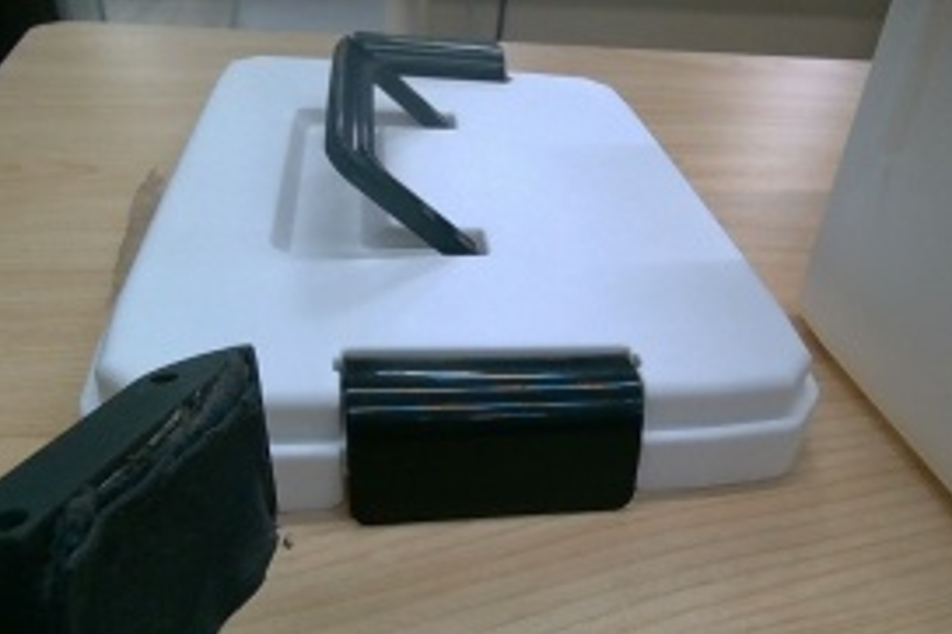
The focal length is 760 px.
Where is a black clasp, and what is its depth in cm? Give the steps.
Position in the image: (491, 436)
Opposite edges: (349, 438), (643, 433)
Size in pixels = sqrt((643 - 349)^2 + (438 - 433)^2) = 294 px
True size: about 6.5 cm
Distance = focal length * true size / size in pixels = 760 * 6.5 / 294 = 16.8 cm
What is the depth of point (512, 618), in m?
0.155
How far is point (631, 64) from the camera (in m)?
0.486
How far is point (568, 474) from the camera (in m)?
0.175
